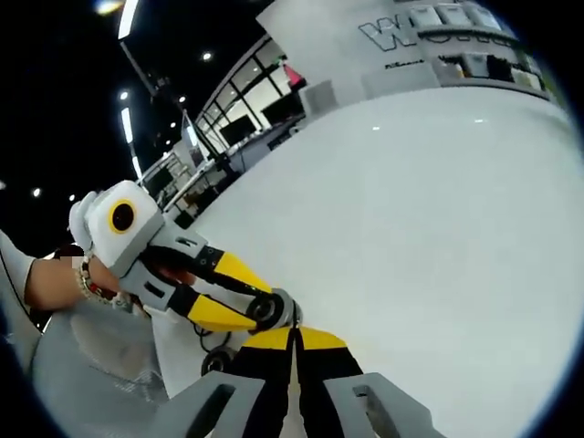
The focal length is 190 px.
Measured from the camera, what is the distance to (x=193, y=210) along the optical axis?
390.0 cm

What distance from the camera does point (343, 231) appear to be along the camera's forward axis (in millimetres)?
181

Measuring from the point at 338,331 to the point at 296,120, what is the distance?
2.451m

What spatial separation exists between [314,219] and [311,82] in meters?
2.528

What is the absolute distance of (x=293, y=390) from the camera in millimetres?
93

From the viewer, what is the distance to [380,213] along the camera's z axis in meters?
0.171

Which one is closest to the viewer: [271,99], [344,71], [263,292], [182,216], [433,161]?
[263,292]

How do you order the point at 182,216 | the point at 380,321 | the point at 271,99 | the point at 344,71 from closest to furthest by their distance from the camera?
the point at 380,321 → the point at 344,71 → the point at 271,99 → the point at 182,216

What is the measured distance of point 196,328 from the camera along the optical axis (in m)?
0.181

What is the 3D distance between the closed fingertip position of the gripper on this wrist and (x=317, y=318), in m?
0.012

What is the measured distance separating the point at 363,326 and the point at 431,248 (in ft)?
0.245

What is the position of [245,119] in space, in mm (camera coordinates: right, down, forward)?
(-746, -1733, 2488)

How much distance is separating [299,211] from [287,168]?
223 millimetres

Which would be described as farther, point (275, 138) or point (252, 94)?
point (252, 94)

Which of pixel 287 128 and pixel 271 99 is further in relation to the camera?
pixel 271 99

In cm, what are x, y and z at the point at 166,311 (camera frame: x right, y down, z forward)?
(-9.6, 5.9, 11.3)

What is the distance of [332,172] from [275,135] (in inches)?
80.82

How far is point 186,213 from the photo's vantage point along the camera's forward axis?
3542 mm

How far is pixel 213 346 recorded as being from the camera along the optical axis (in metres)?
0.152

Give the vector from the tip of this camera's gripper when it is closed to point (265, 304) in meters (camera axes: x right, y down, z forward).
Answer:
(-0.025, -0.010, 0.008)

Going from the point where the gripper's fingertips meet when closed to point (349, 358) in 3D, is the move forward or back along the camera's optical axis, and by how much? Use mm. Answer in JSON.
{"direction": "back", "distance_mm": 57}

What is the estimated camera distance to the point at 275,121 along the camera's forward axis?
3.270 metres

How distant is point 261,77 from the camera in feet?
9.158

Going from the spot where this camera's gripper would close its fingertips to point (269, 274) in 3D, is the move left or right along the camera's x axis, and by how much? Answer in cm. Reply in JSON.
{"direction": "left", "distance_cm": 2.9}

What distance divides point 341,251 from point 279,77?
3.819 meters

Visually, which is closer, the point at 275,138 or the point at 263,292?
the point at 263,292

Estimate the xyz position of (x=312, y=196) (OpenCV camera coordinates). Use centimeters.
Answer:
(2.6, -5.1, 26.6)
